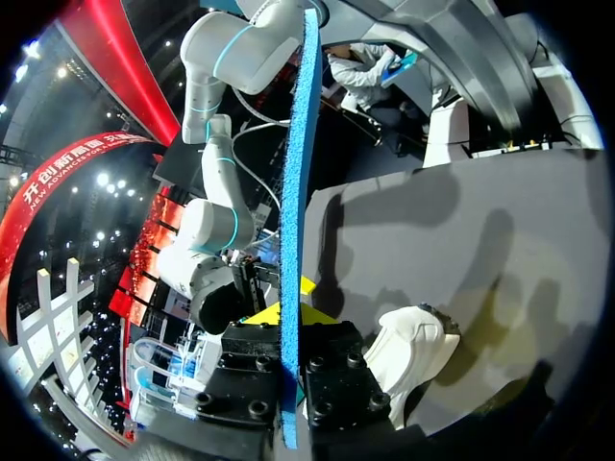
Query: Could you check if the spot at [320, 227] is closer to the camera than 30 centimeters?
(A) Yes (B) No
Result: (B) No
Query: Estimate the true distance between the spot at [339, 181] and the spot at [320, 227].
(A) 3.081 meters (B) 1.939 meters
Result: (B) 1.939 meters
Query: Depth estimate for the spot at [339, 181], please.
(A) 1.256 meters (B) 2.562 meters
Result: (B) 2.562 meters
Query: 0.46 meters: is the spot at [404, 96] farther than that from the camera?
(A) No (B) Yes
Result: (B) Yes
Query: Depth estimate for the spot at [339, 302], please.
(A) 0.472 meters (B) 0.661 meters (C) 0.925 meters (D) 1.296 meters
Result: (A) 0.472 meters
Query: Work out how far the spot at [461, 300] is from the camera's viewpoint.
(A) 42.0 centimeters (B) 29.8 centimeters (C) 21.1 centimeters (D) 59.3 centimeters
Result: (C) 21.1 centimeters
